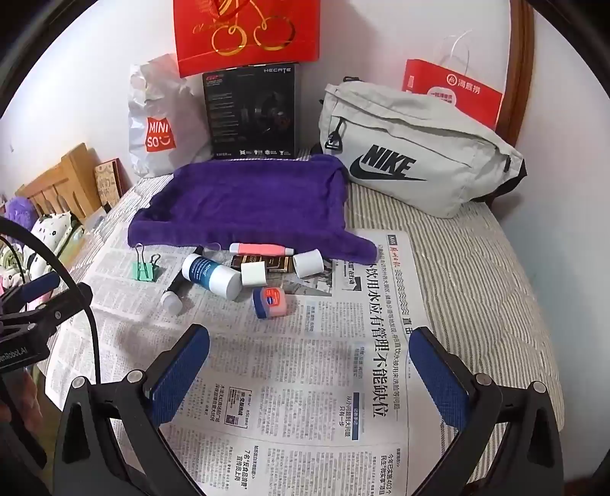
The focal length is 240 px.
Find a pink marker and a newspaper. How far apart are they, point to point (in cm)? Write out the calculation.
Pink marker: pixel (238, 248), depth ≈ 31.0 cm
Newspaper: pixel (314, 400), depth ≈ 19.5 cm
Gap across the image ≈ 17.9 cm
Depth gap = 31.0 − 19.5 = 11.5 cm
Straight-line distance = √(gap across the image² + depth gap²) = √(17.9² + 11.5²) = 21.3 cm
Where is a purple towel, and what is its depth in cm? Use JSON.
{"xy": [289, 203], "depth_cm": 38.9}
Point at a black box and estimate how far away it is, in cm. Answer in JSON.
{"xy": [251, 102], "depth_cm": 41.7}
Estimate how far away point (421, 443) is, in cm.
15.8
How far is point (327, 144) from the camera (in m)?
0.41
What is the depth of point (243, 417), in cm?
18.0
